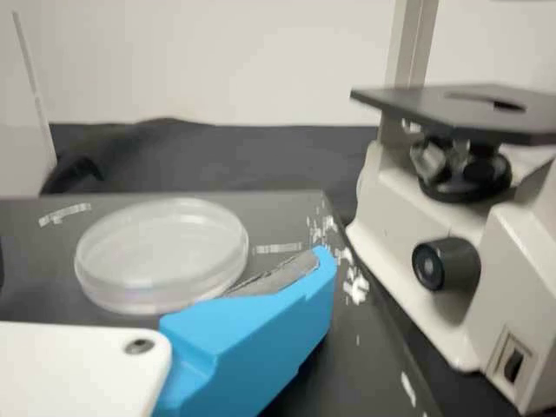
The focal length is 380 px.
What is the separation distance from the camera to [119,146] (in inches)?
32.19

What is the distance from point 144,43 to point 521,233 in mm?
1087

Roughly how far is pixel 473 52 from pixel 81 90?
43.95 inches

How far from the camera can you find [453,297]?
34.0cm

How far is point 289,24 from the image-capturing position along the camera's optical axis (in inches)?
40.83

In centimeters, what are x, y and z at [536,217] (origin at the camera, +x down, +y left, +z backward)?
(0.7, -18.9, -28.0)

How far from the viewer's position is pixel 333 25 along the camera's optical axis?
40.71 inches

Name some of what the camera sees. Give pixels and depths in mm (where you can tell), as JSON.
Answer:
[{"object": "microscope", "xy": [460, 252], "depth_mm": 303}, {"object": "clear round petri dish", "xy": [161, 252]}]

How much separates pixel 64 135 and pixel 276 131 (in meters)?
0.586

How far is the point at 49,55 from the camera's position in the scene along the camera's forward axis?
1092mm

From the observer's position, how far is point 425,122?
0.299 m

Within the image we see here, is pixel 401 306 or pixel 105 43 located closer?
pixel 401 306

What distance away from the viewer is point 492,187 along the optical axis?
347 mm

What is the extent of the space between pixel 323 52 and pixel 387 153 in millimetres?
721

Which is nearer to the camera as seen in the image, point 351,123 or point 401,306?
point 401,306

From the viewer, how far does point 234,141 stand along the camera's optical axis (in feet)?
3.200

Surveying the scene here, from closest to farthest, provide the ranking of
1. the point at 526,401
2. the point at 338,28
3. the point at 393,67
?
the point at 526,401
the point at 393,67
the point at 338,28

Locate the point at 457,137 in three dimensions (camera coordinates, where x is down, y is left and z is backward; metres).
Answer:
(-0.050, -0.127, -0.272)
